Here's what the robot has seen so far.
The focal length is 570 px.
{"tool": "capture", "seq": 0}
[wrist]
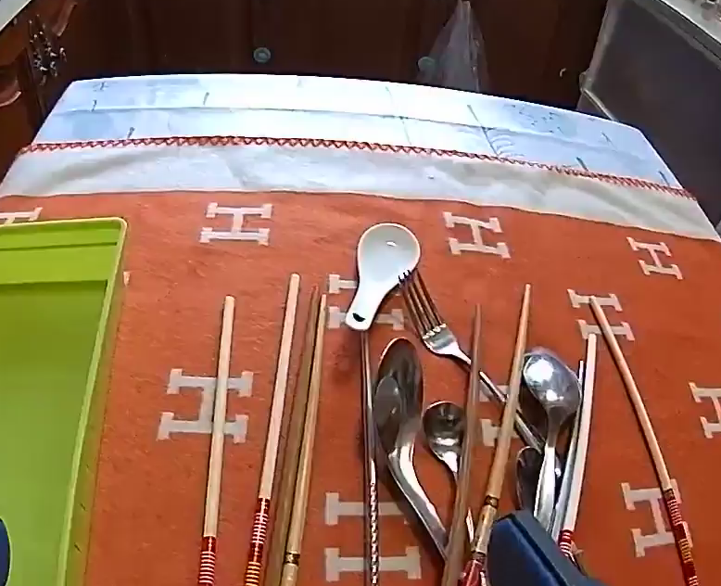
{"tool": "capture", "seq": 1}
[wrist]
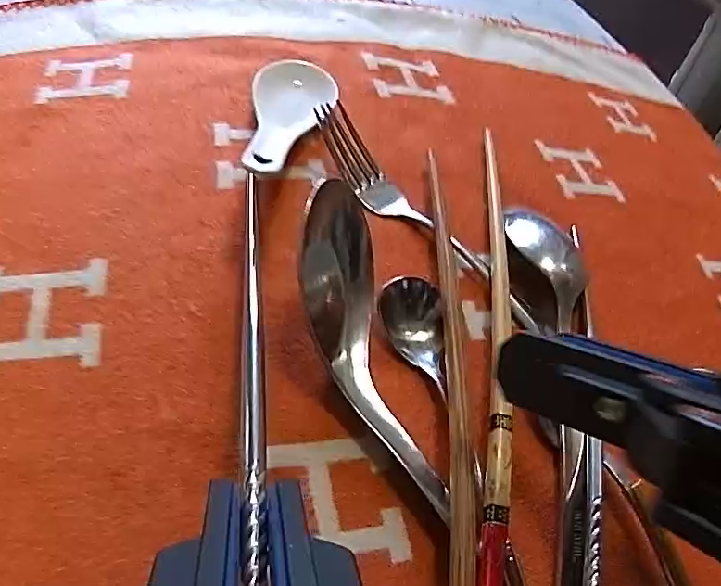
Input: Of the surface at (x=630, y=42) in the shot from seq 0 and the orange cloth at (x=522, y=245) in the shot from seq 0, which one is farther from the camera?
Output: The surface at (x=630, y=42) in the shot from seq 0
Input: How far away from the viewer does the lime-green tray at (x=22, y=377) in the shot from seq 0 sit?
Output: 279mm
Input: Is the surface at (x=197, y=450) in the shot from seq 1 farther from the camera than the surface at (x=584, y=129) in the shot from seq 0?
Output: No
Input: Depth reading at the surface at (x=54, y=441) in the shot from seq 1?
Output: 145mm
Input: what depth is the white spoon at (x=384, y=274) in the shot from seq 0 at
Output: 367mm
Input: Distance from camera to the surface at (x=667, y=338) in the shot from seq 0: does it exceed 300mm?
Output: Yes
